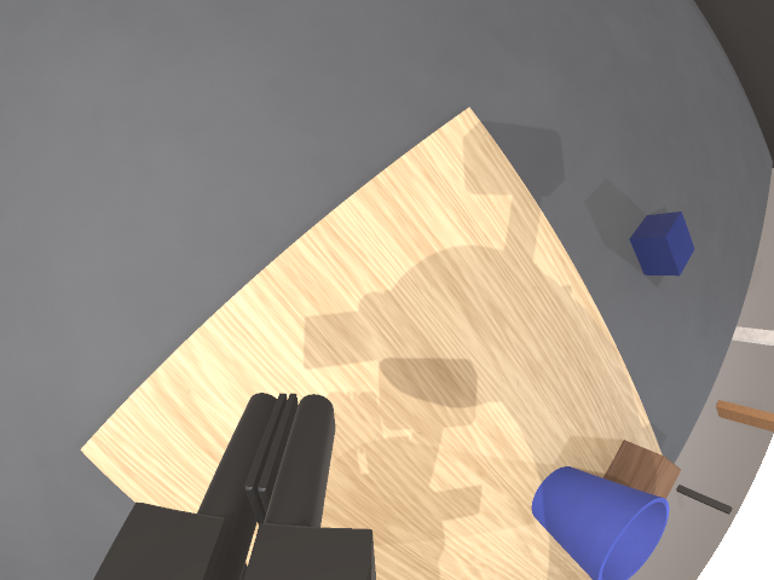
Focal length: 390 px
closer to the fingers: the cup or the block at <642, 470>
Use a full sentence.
For the cup versus the block at <642, 470>, the item nearer the tool tip is the cup.

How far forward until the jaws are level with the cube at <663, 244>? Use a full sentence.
The remaining forward travel before the fingers are even with the cube at <663, 244> is 5.6 inches.

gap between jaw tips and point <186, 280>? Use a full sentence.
The Euclidean distance from the gripper fingertips to point <186, 280> is 4.0 inches.

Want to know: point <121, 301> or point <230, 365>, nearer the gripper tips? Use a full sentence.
Given point <121, 301> and point <230, 365>, the closer one to the gripper is point <230, 365>.

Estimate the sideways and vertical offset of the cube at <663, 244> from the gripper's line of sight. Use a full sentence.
Centering the claw on the cube at <663, 244> means moving it 8.6 inches to the right and 0.7 inches up.

